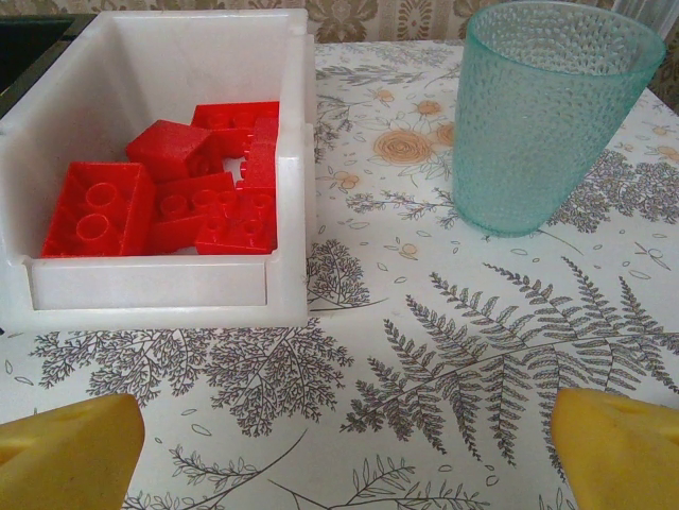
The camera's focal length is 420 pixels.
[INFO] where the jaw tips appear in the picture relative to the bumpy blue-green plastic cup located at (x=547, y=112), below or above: Below
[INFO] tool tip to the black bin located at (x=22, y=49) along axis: 20.3 centimeters
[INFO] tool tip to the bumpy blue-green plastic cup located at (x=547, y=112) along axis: 9.9 centimeters
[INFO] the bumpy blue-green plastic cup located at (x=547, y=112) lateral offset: Right by 8.0 centimeters
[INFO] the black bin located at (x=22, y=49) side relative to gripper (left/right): Left
